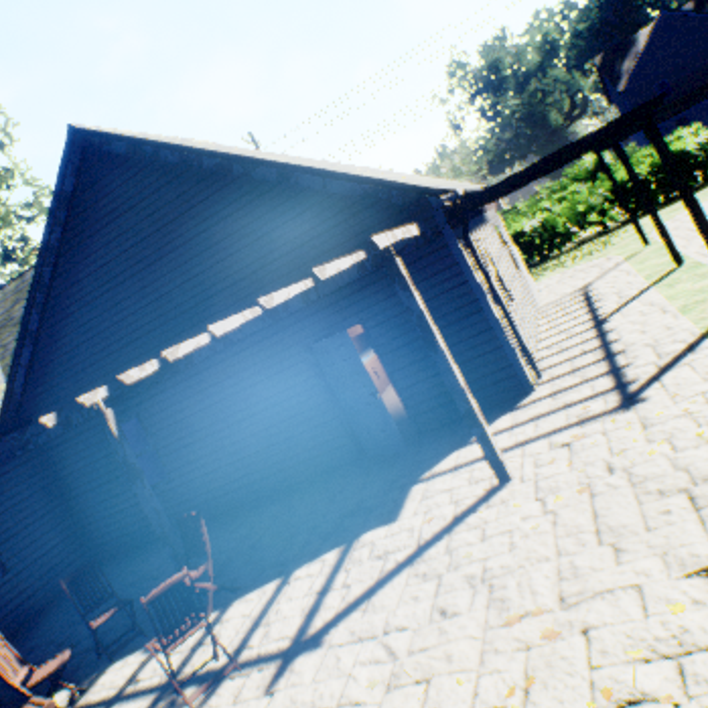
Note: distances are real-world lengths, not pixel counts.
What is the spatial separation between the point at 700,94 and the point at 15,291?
55.3 m

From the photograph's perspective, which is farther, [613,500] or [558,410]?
[558,410]

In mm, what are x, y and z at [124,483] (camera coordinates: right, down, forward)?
(-4829, 2664, 13399)

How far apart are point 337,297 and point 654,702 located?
801 cm

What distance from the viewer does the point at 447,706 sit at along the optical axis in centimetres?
471

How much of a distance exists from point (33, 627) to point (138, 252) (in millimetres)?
7082

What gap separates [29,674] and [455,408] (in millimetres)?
7559

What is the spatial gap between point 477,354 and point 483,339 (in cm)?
26

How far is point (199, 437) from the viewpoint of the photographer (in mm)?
12616

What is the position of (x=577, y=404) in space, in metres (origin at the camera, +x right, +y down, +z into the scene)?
(2.93, 0.63, 9.15)

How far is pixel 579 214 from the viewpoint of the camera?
89.6 feet

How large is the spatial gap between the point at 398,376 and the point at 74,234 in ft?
22.9

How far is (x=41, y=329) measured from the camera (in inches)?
514

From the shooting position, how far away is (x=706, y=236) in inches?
383

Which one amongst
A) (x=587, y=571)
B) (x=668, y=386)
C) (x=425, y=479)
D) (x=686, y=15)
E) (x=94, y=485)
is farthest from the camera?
(x=686, y=15)

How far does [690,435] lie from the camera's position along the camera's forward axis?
6.78m

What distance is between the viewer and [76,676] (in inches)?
332

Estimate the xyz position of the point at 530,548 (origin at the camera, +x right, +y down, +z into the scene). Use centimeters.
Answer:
(153, 170, 616)

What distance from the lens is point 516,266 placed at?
18.1 meters

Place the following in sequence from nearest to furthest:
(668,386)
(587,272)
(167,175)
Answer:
(668,386) → (167,175) → (587,272)

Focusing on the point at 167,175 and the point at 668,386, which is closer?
the point at 668,386

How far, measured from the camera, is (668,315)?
11119mm

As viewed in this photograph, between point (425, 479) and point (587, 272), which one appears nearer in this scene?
point (425, 479)
